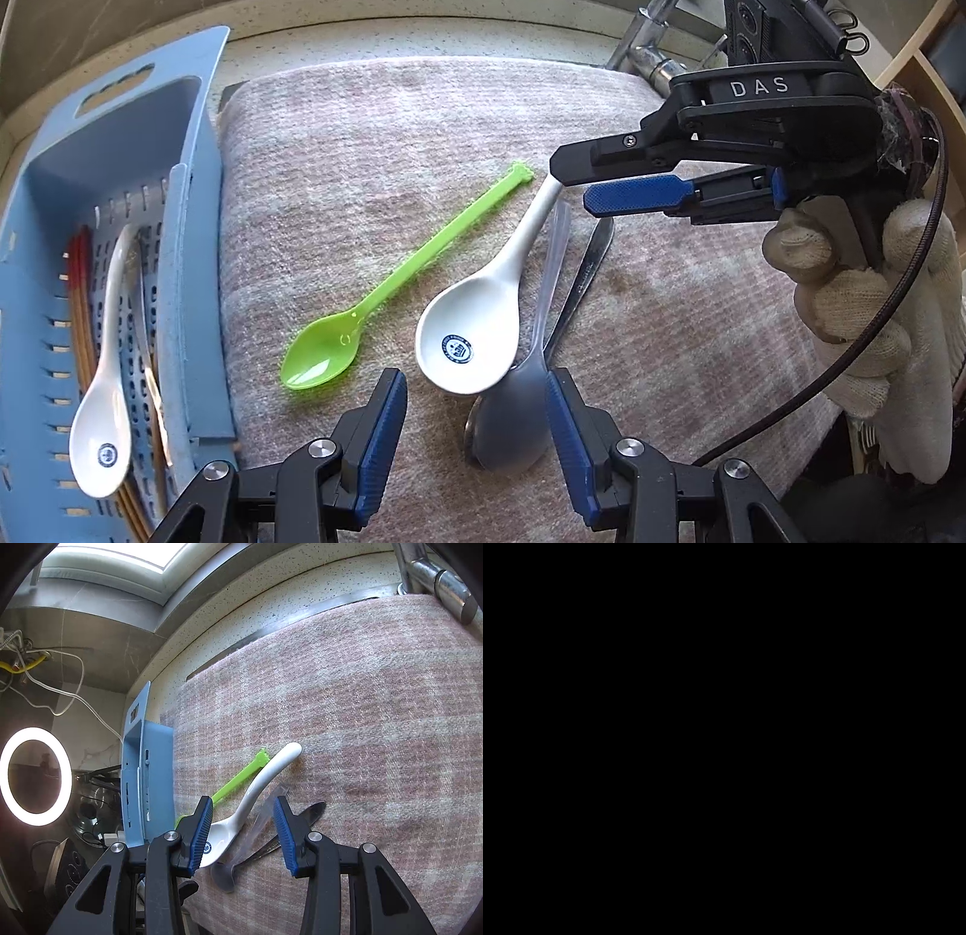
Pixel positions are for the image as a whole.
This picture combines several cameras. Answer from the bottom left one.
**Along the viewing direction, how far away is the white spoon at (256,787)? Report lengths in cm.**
13.4 centimetres.

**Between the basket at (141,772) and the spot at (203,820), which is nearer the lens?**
The spot at (203,820).

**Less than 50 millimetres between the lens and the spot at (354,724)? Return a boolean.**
False

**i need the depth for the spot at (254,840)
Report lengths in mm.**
153 millimetres.

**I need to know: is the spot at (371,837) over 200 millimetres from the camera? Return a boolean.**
False

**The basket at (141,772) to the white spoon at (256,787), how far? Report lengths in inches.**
7.2 inches.

